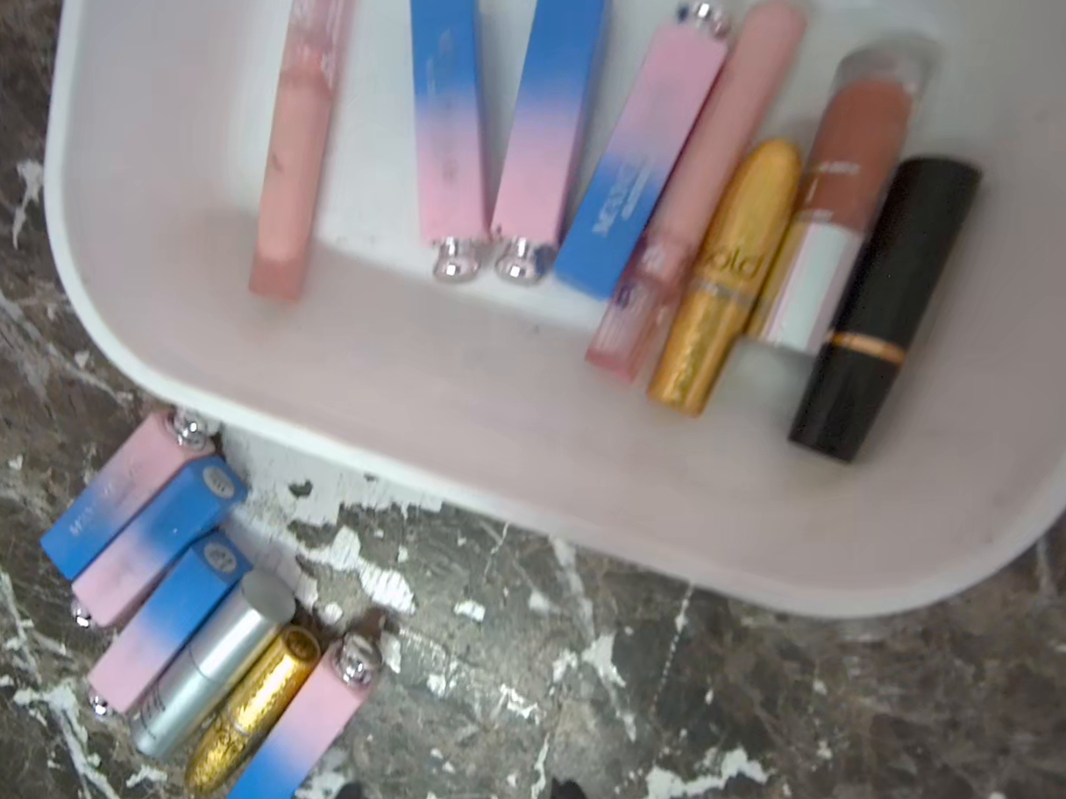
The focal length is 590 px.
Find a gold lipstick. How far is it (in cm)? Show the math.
Position in the image: (743, 236)
Edges: (698, 261), (761, 288)
Size in pixels = sqrt((761 - 698)**2 + (288 - 261)**2) = 69 px
Actual size ~ 1.8 cm
Distance = focal length * actual size / size in pixels = 590 * 1.8 / 69 = 15.4 cm
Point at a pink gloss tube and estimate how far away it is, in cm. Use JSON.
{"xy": [772, 27], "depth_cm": 16.1}
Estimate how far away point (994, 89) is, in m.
0.154
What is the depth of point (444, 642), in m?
0.217
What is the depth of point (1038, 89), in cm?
14.3
